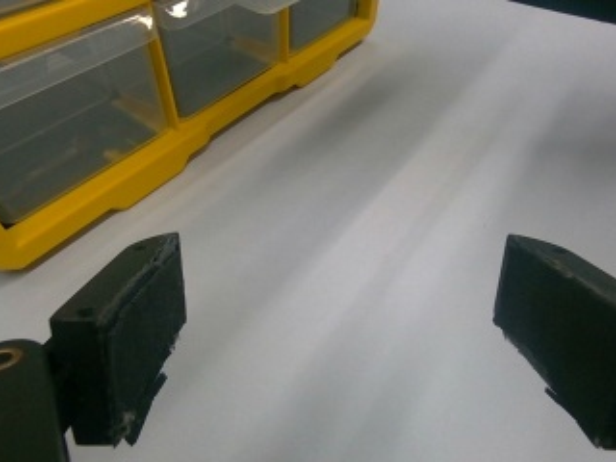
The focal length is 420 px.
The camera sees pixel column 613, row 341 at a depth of 6.7 cm.
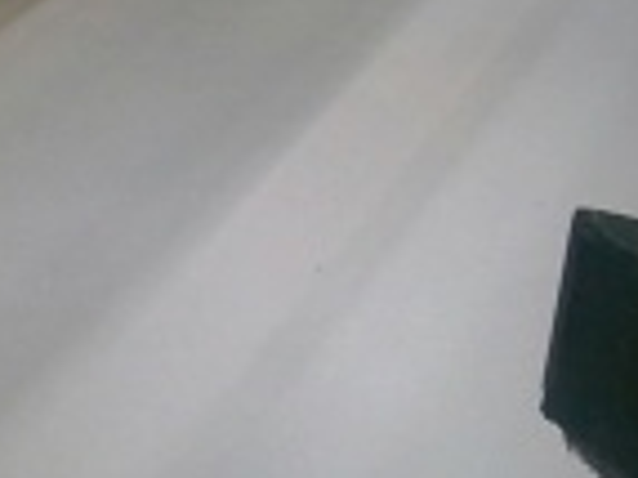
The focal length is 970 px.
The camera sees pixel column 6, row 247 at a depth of 25.7 cm.
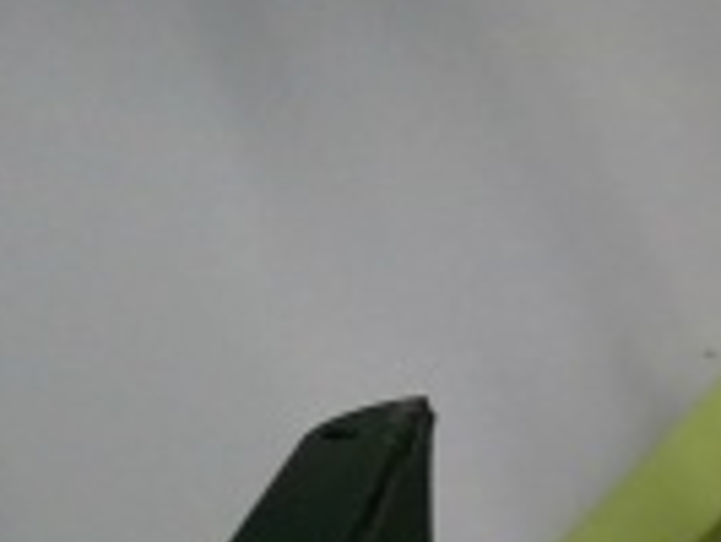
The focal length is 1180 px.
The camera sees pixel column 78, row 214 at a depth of 20.5 cm.
